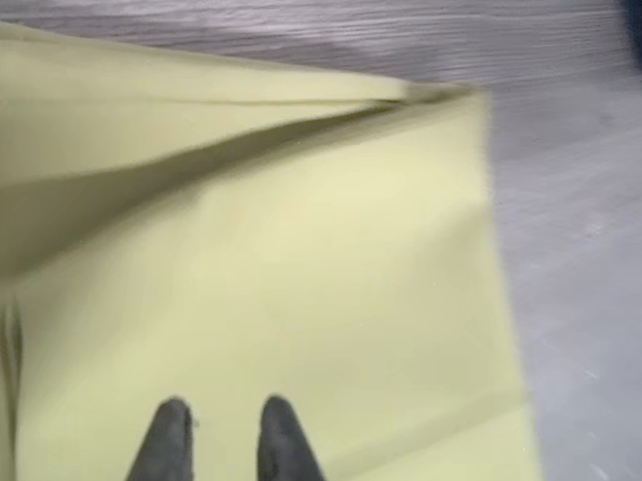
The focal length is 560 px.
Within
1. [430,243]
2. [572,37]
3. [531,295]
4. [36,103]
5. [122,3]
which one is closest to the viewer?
[36,103]

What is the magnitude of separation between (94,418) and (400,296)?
0.365ft

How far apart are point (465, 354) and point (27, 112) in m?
0.181

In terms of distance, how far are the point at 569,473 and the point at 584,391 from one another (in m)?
0.036

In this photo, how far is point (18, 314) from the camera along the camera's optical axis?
14.2 cm

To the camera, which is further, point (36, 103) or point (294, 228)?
point (294, 228)

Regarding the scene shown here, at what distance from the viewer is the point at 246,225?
17.5 centimetres

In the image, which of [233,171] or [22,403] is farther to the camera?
[233,171]

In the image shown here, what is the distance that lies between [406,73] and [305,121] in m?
0.072

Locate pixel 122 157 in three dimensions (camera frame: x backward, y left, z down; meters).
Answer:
(-0.155, 0.058, -0.022)

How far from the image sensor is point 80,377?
0.499 ft

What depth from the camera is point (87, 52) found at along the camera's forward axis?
0.492 ft

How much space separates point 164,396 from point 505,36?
235mm

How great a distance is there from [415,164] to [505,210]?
79 mm

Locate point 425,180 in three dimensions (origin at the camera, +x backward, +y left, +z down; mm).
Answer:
(-228, -39, -24)

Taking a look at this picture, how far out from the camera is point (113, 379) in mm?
157

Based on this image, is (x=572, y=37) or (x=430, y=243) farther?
(x=572, y=37)

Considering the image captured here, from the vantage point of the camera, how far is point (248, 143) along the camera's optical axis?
0.180 m

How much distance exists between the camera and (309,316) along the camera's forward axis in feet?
0.621

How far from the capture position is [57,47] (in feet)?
0.479

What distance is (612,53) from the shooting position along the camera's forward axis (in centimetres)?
36.0

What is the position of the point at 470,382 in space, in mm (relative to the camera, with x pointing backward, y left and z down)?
(-243, -54, 47)

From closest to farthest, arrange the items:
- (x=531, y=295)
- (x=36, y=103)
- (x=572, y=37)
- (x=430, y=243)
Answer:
(x=36, y=103) → (x=430, y=243) → (x=531, y=295) → (x=572, y=37)
